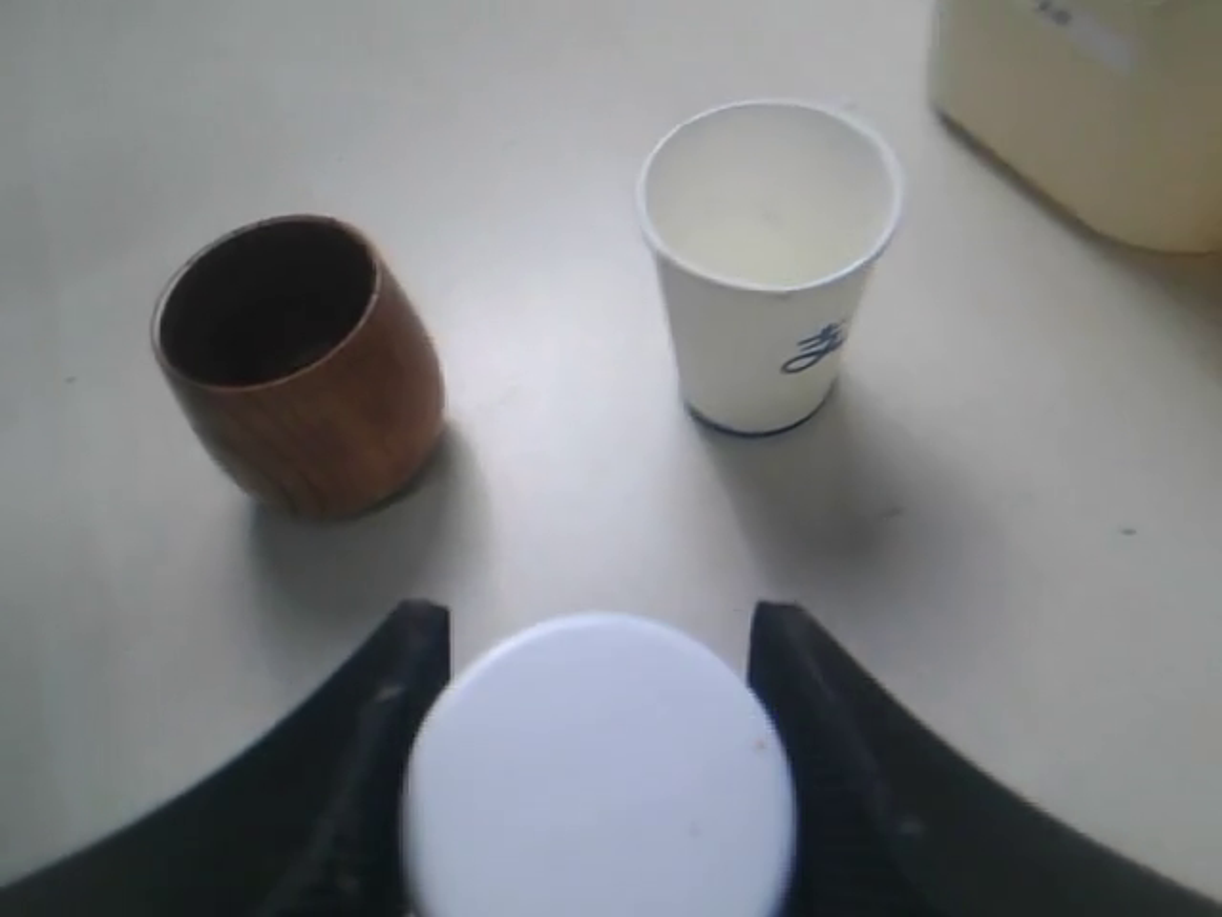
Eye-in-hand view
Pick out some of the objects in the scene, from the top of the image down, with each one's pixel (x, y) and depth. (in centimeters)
1. beige plastic container: [1112, 109], 30.8 cm
2. white paper cup: [764, 224], 31.2 cm
3. brown wooden cup: [293, 352], 32.1 cm

